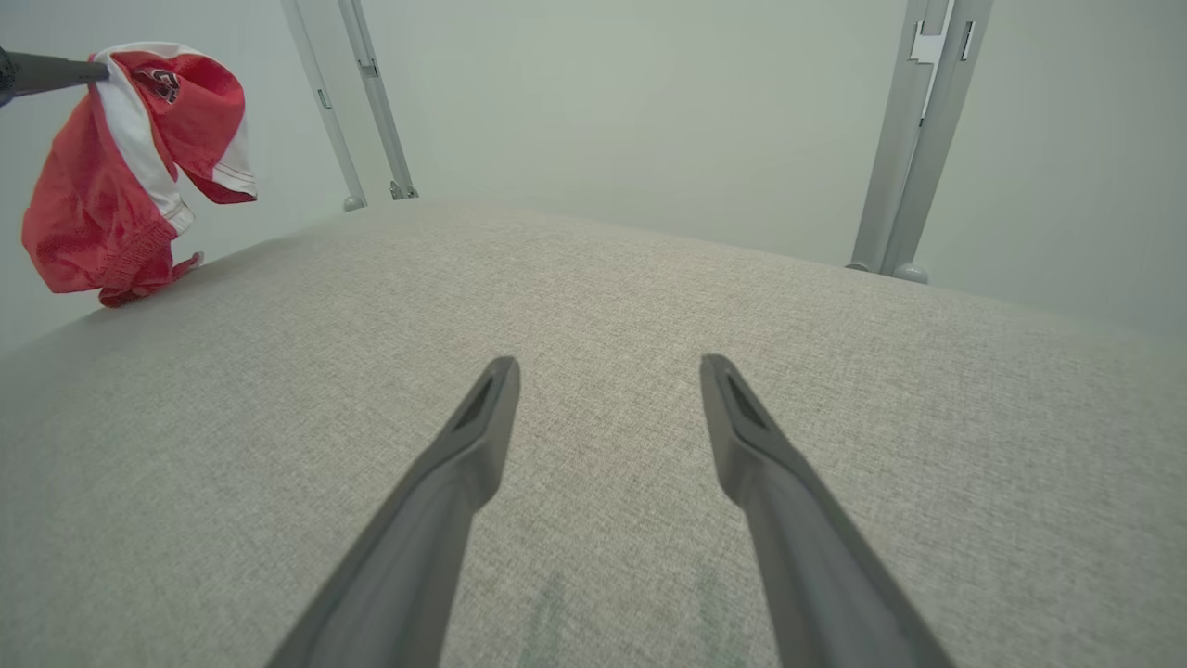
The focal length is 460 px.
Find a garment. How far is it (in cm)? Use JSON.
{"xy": [112, 196], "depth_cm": 32.7}
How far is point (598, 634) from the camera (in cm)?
13.2
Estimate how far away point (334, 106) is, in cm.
95.9
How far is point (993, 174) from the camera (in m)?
0.474
